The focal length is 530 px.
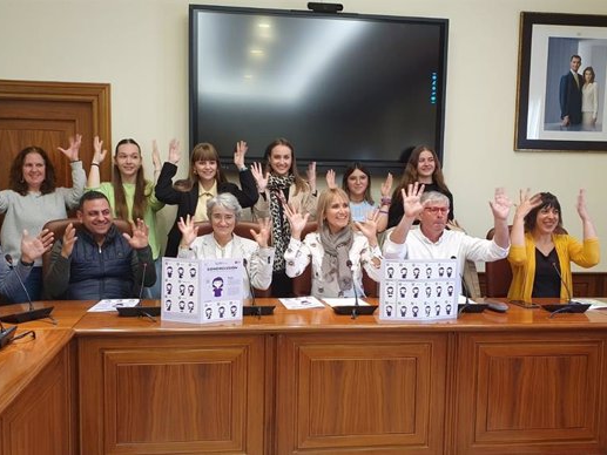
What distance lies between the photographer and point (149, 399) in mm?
2012

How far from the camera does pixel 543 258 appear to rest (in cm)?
280

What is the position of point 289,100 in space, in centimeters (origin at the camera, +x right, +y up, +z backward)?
(-10, 90, -376)

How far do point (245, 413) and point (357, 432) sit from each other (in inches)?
17.8

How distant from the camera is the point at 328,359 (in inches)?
82.5

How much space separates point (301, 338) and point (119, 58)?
2573 mm

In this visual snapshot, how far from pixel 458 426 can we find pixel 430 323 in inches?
17.5

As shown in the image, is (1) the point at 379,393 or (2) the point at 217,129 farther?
(2) the point at 217,129

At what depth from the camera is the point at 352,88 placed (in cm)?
382

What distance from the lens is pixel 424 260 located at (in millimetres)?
2116

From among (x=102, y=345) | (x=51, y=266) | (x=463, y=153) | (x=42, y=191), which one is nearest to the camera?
(x=102, y=345)

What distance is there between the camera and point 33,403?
1619mm

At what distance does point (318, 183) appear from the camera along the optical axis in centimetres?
392

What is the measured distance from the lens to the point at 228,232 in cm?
257

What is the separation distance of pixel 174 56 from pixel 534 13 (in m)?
2.66

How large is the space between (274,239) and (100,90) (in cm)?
166

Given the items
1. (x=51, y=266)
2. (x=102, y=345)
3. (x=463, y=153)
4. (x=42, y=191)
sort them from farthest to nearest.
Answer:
(x=463, y=153)
(x=42, y=191)
(x=51, y=266)
(x=102, y=345)

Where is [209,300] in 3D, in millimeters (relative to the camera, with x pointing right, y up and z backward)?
(-370, -288, -2076)

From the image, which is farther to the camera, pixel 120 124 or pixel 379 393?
pixel 120 124

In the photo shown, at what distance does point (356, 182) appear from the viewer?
11.3ft

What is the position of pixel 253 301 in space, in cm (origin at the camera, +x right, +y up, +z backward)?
(-23, -34, -241)

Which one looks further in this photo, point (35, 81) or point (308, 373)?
point (35, 81)

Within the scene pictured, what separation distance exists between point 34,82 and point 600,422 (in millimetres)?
3808
